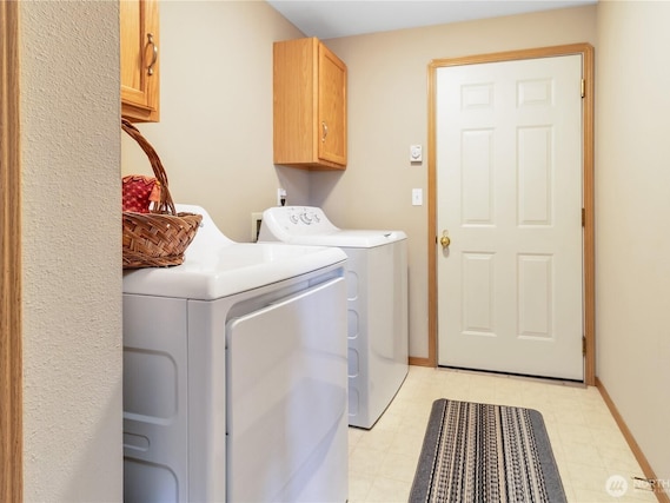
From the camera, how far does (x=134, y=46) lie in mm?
1332

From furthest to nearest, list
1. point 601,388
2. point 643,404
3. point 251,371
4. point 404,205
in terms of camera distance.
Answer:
point 404,205, point 601,388, point 643,404, point 251,371

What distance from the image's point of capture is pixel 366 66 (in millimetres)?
3171

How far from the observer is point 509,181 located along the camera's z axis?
9.50 ft

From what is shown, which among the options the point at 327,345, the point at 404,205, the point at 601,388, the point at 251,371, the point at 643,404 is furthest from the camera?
the point at 404,205

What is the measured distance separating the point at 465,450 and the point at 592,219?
1.59m

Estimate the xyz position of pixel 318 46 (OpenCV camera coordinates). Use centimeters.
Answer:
(-10, -119, 274)

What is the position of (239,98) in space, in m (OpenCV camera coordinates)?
(-0.49, -0.79, 2.43)

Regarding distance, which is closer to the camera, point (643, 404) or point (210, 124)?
point (643, 404)

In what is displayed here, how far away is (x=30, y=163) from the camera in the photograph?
632 mm

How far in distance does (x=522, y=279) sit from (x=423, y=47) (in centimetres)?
161

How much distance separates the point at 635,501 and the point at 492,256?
1561 millimetres

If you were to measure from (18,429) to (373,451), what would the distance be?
164 cm

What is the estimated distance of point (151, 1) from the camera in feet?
4.57

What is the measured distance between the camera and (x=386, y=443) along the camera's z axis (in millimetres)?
2091

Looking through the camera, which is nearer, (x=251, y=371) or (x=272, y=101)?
(x=251, y=371)

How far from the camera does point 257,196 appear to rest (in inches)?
103

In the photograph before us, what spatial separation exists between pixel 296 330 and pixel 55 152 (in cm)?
66

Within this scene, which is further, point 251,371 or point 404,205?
point 404,205

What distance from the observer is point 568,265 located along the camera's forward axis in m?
2.82

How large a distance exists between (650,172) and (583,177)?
3.45 feet

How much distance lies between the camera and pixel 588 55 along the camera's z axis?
8.92ft

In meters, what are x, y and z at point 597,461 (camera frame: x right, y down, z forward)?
(1.06, 0.85, 1.91)
